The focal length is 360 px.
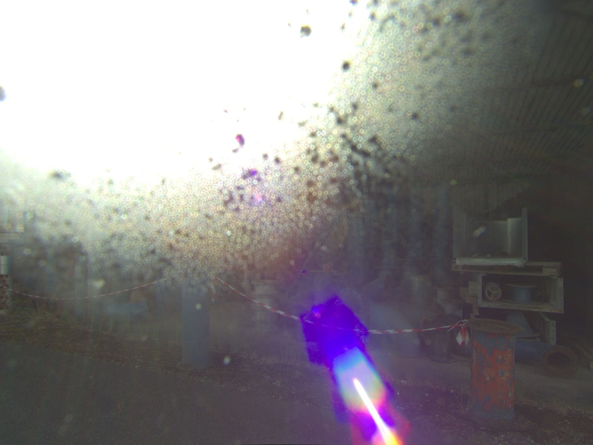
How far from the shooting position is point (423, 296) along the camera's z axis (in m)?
6.38

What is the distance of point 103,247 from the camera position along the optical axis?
6387 millimetres

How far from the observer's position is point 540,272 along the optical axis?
517cm

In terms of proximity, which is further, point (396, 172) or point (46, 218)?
point (396, 172)

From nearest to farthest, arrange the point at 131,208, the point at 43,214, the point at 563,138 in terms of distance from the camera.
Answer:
the point at 131,208, the point at 43,214, the point at 563,138

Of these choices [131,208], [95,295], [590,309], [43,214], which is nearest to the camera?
[590,309]

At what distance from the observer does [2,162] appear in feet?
56.0

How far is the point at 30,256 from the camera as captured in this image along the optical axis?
7.76m

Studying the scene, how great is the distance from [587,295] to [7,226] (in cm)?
1352

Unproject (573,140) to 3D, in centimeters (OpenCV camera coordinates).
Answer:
(881, -251, 1202)

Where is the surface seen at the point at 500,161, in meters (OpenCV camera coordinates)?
(7.51, -2.17, 13.82)

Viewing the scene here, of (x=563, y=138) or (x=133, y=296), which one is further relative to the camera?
(x=563, y=138)

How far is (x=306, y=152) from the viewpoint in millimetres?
13832

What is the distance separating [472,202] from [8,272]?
16885mm

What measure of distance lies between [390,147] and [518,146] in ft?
13.8

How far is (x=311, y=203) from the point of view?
19.8m

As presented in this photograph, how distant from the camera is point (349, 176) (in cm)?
1730

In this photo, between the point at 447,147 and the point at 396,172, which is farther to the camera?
the point at 396,172

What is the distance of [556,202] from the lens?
635 cm

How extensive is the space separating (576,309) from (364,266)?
124 inches

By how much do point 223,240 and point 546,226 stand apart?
13.6 m

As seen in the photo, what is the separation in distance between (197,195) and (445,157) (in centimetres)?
1475

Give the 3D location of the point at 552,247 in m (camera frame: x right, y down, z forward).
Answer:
(4.85, 0.45, 7.12)
